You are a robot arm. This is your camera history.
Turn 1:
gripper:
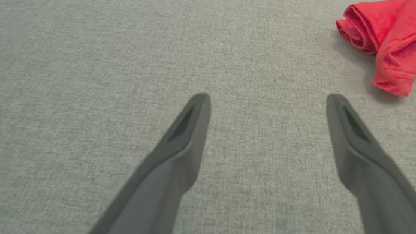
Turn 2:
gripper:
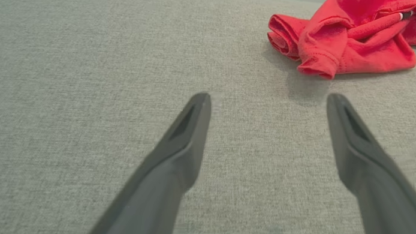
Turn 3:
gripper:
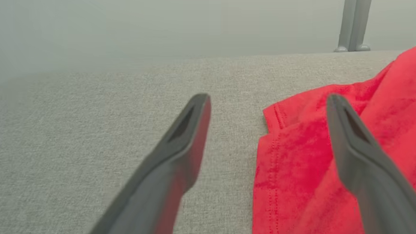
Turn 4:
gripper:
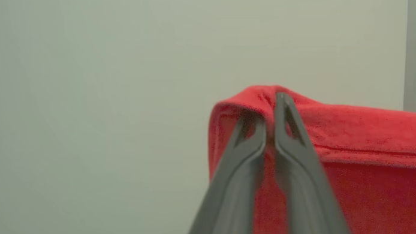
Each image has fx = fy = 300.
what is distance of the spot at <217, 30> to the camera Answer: 40.9 cm
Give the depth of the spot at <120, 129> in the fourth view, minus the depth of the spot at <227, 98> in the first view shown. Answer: 26.2 cm
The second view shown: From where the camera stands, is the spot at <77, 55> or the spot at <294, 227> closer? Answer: the spot at <294, 227>
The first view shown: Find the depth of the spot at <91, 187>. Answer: 16.0 cm
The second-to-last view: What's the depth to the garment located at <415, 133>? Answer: 23.0 cm
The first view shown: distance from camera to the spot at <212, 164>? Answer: 16.4 cm
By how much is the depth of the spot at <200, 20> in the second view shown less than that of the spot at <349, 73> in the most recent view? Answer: 11.7 cm
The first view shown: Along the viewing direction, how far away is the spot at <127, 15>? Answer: 25.9 cm
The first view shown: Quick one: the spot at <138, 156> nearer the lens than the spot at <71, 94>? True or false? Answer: true
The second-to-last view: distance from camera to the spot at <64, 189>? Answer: 26.0 cm
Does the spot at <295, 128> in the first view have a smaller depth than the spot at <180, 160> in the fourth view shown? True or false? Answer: true
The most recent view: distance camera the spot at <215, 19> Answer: 40.5 cm
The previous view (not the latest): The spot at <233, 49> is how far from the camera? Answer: 73.3 cm
